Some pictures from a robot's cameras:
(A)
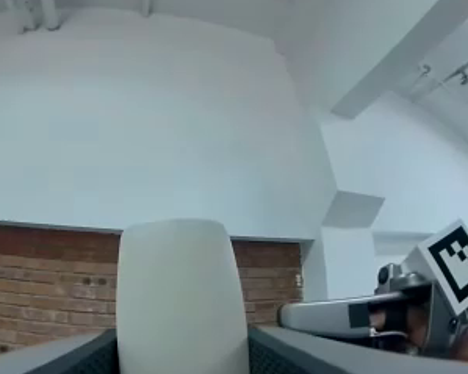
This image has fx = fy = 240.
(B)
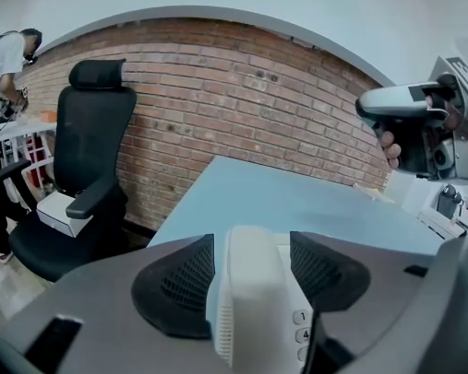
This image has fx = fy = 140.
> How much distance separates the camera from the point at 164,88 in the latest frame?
Around 57.5 cm.
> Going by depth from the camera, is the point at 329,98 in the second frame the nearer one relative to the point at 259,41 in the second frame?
No
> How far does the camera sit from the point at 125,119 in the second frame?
It's about 50.4 cm away.
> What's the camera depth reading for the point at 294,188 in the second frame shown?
I'd estimate 53.2 cm.
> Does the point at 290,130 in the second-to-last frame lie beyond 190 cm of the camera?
No
